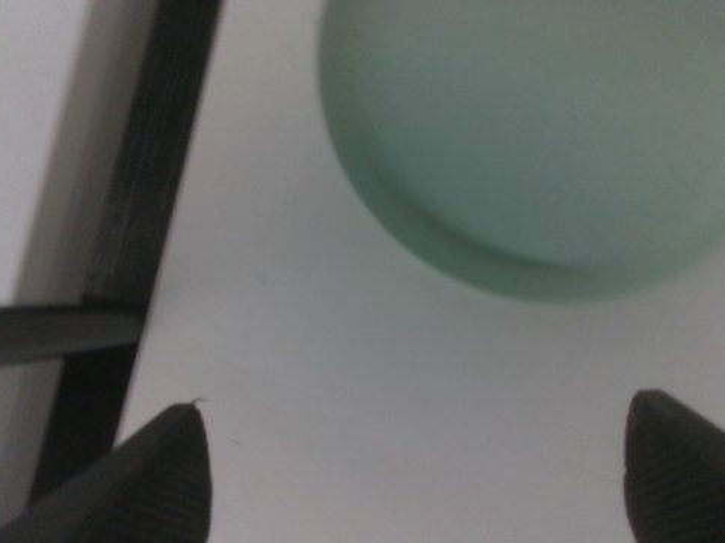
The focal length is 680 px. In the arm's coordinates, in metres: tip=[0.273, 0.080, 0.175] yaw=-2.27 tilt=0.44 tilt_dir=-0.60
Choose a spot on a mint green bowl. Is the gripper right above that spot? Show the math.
Mint green bowl: at (562, 130)
Where the gripper would land: (432, 365)
Gap right in the picture ≈ 0.058 m
Gap up in the picture ≈ 0.092 m
Picture right, in the arm's axes = (cos(yaw), sin(yaw)) = (cos(-2.27), sin(-2.27)) = (-0.644, -0.765)
Picture up, in the arm's axes = (-sin(yaw), cos(yaw)) = (0.765, -0.644)
Move = gap right * picture right + gap up * picture up = 0.058 * (-0.644, -0.765) + 0.092 * (0.765, -0.644) = (0.033, -0.104) m
Goal = tip + move = (0.273, 0.080) + (0.033, -0.104) = (0.306, -0.024) m
Length of the move = sqrt(0.033^2 + (-0.104)^2) = 0.109 m
Lined up (within 0.02 m)? 0.109 >= 0.02, so no
